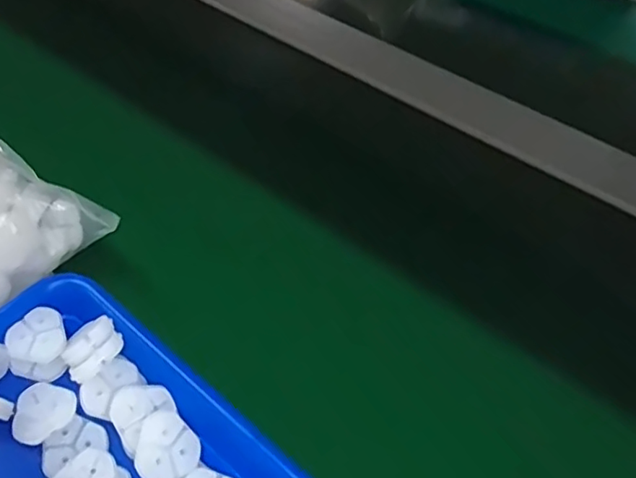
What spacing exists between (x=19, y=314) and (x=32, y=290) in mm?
18

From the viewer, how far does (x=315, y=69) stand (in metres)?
0.882

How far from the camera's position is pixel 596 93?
1172 mm

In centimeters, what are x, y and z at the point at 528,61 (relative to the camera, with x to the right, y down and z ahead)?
(36.5, -32.5, 113.9)

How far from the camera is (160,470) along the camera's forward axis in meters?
0.311

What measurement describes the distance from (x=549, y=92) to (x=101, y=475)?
1.085 meters

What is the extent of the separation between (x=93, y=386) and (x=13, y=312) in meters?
0.073

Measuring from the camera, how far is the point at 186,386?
341mm

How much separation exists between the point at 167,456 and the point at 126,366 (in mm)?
59

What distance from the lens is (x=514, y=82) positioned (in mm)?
1177

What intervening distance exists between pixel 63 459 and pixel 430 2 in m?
1.077

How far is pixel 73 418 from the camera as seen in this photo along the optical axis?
0.320m

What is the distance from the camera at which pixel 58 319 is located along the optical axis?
34.5 cm

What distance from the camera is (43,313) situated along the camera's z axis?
34.3cm

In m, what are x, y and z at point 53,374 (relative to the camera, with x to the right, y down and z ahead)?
(-0.164, 0.085, 0.337)

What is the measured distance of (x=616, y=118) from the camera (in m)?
1.210

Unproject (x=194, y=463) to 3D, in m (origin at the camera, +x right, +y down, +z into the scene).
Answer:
(-0.070, 0.124, 0.322)
